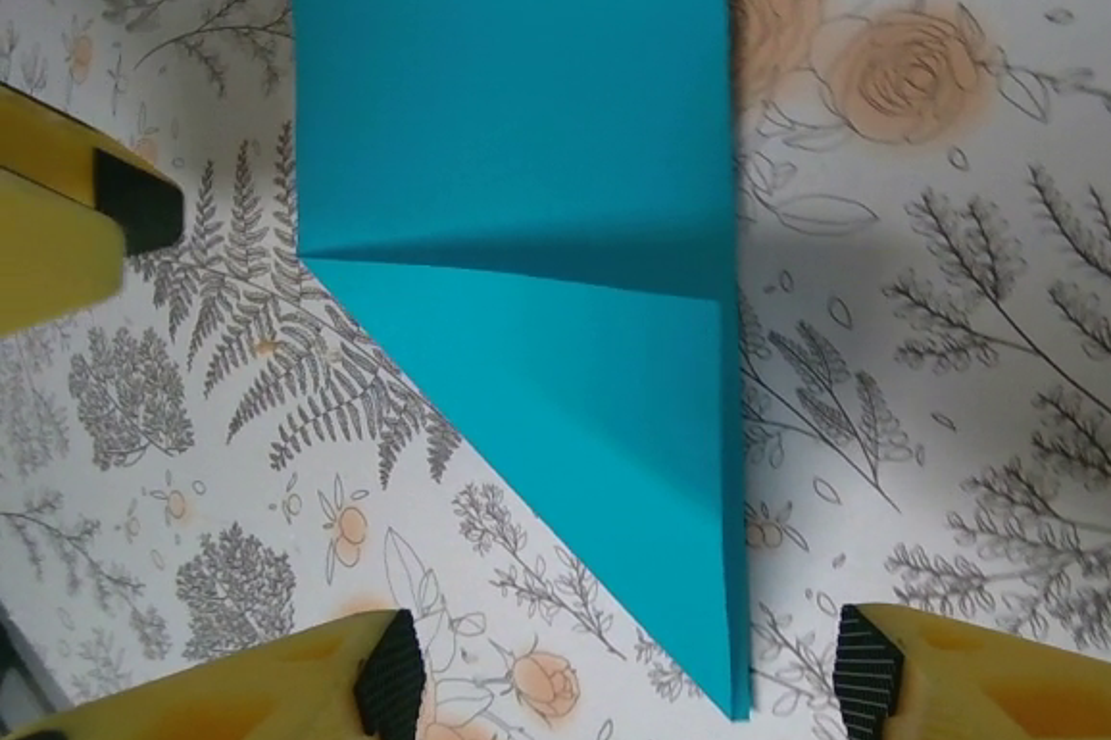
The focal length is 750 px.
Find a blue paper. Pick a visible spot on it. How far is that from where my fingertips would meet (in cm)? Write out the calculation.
Where the fingertips would meet: pixel (630, 642), depth ≈ 9.3 cm
Blue paper: pixel (514, 87), depth ≈ 17.0 cm
Forward = object depth − fingertip depth = 17.0 − 9.3 = 7.7 cm
Right of the fingertips ≈ -2.5 cm
Down from the fingertips ≈ -9.7 cm
Total distance = √(forward² + right² + down²) = √(7.7² + (-2.5)² + (-9.7)²) = 12.6 cm
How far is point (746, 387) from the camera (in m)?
0.163
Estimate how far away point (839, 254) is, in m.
0.155
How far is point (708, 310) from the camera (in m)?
0.154
